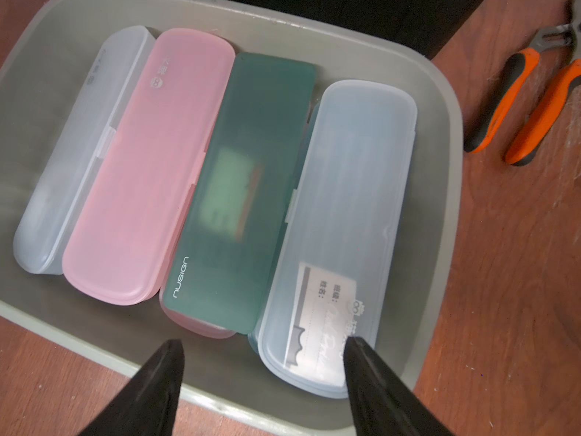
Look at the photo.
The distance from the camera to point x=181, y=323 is 7.6 inches.
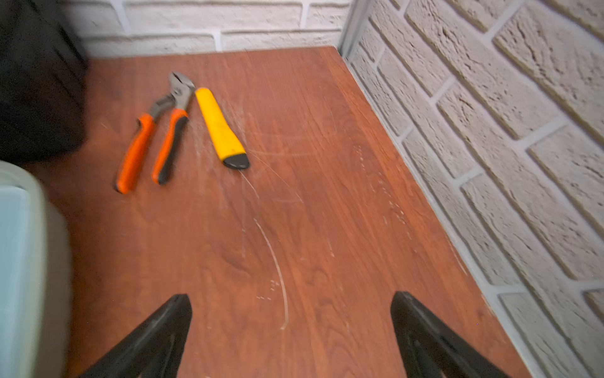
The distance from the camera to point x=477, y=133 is 11.3 inches.
